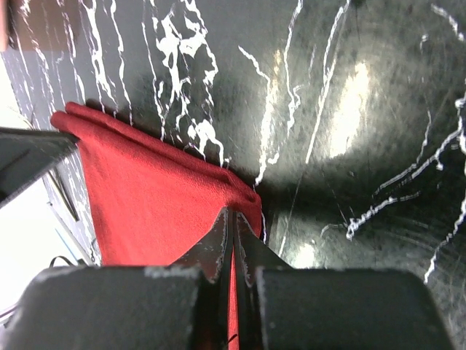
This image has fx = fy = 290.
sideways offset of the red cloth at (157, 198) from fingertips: 59 mm to the left.
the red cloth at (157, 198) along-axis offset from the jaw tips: 49 mm.
